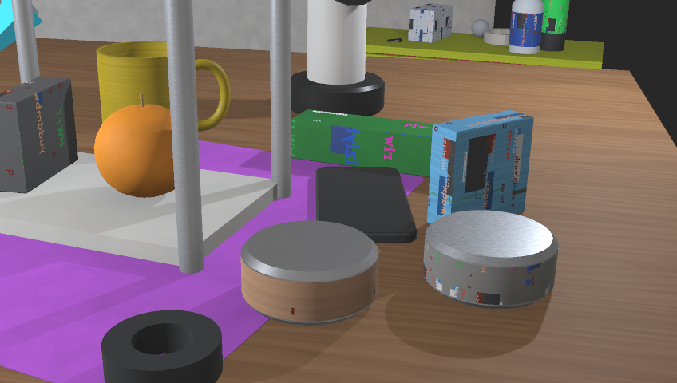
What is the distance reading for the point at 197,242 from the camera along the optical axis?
542 millimetres

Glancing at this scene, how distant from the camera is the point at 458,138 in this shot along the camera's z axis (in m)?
0.593

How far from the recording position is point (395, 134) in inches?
28.88

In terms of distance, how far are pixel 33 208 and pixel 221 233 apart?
0.481 ft

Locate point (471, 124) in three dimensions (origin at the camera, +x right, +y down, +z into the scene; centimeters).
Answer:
(9.8, -5.0, 61.2)

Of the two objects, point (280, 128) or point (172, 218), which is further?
point (280, 128)

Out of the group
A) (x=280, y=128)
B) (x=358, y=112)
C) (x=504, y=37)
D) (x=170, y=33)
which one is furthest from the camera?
(x=504, y=37)

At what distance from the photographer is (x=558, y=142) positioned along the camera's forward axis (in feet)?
2.773

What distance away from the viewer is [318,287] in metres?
0.472

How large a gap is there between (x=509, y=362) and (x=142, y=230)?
272mm

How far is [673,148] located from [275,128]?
423 mm

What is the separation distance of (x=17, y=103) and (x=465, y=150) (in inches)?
13.25

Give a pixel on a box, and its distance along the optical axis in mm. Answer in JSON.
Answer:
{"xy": [480, 164], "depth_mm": 615}

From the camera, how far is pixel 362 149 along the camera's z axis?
75.0 cm

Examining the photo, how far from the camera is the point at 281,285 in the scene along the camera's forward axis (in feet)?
1.556

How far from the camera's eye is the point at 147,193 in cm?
62.1

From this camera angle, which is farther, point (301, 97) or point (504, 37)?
point (504, 37)

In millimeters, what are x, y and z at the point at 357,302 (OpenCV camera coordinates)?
(11, 66, 488)
